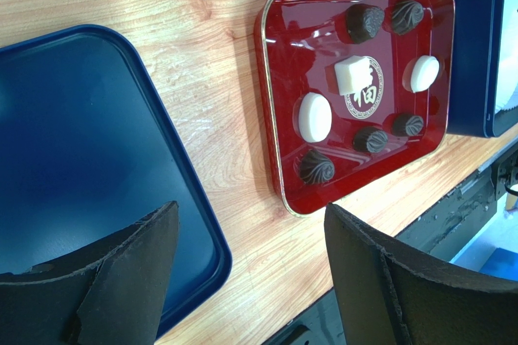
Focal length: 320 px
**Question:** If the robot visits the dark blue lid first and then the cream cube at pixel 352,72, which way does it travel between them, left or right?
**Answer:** Right.

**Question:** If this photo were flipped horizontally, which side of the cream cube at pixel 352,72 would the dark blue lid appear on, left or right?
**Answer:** Right.

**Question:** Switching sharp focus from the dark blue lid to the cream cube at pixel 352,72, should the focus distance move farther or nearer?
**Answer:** Farther.

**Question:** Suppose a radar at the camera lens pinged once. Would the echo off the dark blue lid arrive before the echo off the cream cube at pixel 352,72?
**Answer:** Yes.

